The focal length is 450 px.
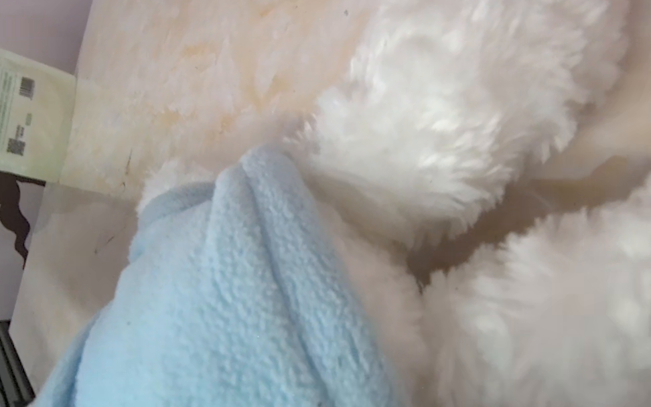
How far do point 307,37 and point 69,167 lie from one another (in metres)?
0.44

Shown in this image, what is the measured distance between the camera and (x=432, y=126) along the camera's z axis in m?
0.11

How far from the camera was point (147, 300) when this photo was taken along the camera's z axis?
0.369ft

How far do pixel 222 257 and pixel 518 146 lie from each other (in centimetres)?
7.9

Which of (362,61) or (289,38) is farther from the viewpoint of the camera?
(289,38)

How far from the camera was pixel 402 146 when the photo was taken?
11.7 cm

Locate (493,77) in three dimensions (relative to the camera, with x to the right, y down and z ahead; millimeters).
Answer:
(41, -29, 108)

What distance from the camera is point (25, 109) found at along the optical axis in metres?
0.58

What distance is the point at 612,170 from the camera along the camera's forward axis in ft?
0.41

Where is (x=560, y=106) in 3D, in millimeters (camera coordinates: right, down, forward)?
(62, -24, 114)

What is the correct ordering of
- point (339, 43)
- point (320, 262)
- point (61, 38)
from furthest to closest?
point (61, 38) > point (339, 43) > point (320, 262)

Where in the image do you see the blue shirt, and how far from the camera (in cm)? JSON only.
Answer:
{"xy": [201, 400], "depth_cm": 9.5}

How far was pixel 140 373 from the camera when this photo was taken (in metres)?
0.10

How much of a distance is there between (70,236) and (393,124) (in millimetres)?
500

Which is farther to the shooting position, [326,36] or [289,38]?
[289,38]

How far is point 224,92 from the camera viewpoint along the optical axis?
1.053ft

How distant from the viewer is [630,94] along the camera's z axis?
125 millimetres

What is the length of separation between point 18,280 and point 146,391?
2.400ft
